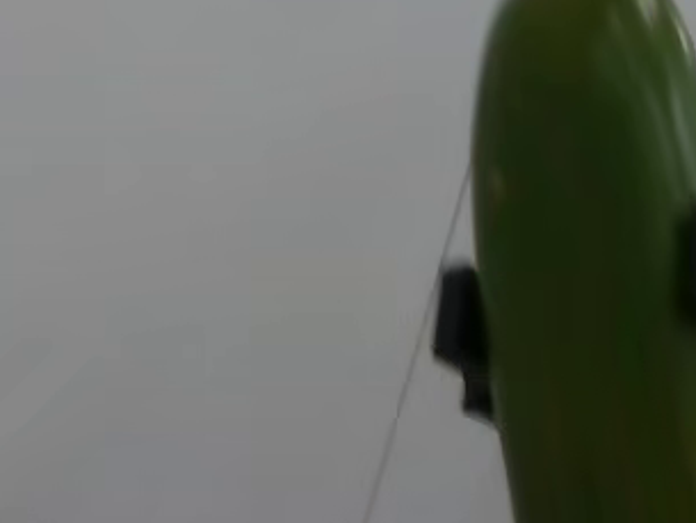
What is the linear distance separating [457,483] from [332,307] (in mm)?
199

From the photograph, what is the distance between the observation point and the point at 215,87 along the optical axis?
512 millimetres

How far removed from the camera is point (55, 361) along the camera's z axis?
46.2 cm

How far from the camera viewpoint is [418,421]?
71.4 cm

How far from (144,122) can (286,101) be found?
8.8 centimetres

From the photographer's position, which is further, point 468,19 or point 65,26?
point 468,19

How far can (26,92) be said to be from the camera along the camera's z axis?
0.428m

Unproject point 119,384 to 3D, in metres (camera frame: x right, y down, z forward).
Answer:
(-0.082, 0.044, 0.495)

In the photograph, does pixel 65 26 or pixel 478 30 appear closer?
pixel 65 26

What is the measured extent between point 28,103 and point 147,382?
125mm

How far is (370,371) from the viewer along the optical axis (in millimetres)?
659

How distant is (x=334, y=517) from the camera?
65.6 centimetres

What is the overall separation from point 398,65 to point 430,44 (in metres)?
0.029

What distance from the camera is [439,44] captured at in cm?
65.5

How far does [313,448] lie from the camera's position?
2.052 feet

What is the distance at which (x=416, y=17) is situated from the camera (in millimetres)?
631

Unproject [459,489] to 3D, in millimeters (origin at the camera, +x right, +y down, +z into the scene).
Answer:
(62, 127, 777)

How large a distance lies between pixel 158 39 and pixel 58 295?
9.6cm

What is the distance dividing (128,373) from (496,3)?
0.300 metres

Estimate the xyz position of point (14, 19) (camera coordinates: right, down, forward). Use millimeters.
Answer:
(-101, -74, 419)
